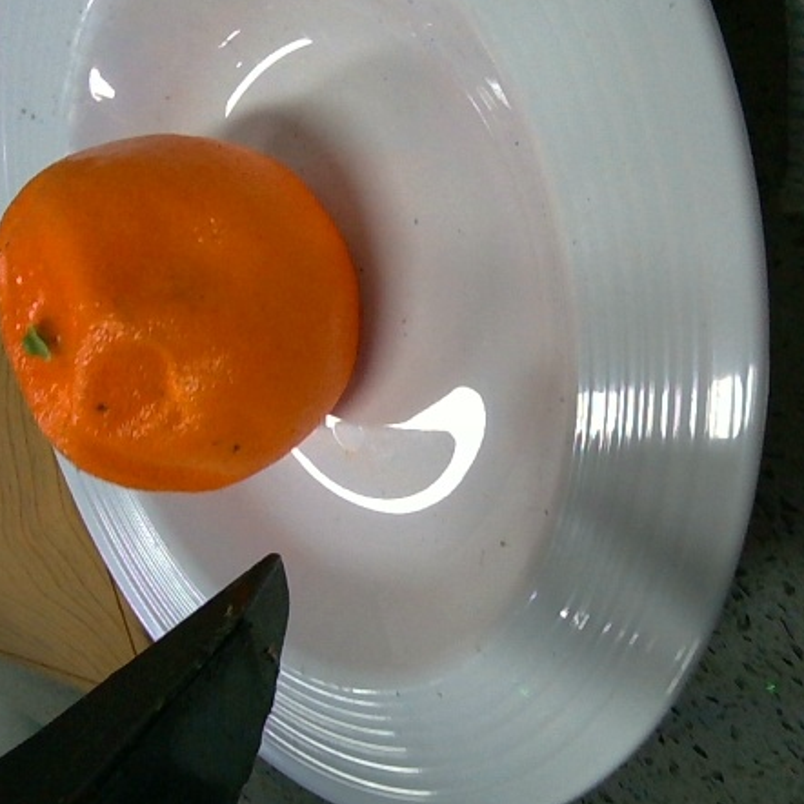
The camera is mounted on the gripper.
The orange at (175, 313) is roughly 0.071 m across.
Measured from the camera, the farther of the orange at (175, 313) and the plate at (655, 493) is the orange.
